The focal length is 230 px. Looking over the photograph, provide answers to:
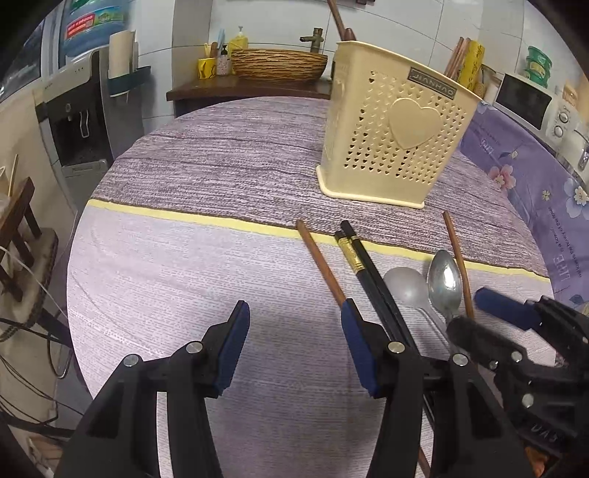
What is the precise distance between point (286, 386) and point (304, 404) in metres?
0.015

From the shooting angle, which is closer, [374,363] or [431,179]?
[374,363]

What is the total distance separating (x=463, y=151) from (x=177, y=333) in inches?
45.72

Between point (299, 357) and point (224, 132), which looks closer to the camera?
point (299, 357)

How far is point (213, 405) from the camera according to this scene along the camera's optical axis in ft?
0.319

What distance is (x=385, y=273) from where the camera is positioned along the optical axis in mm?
173

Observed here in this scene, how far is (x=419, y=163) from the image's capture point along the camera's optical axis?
0.195 metres

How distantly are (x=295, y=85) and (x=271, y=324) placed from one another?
81.5cm

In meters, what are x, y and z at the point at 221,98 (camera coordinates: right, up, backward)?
(-0.263, 0.533, -0.652)

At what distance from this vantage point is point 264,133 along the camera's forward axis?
1.039 feet

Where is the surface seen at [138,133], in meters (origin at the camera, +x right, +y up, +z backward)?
(-0.661, 0.477, -0.692)

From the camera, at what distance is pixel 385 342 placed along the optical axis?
0.080 meters

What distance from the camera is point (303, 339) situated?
0.131 meters

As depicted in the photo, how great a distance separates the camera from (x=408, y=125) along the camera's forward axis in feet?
0.528

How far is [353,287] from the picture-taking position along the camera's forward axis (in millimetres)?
161

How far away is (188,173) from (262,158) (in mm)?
92

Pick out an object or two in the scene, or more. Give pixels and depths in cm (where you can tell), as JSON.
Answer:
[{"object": "brown chopstick", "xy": [320, 265], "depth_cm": 16.7}, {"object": "floral cloth", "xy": [534, 177]}, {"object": "wicker basket", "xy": [280, 64], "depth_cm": 57.9}, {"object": "microwave", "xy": [530, 103]}, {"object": "water dispenser", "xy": [81, 121]}, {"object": "grey spoon", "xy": [405, 287], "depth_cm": 16.6}]

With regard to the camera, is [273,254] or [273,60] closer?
[273,254]
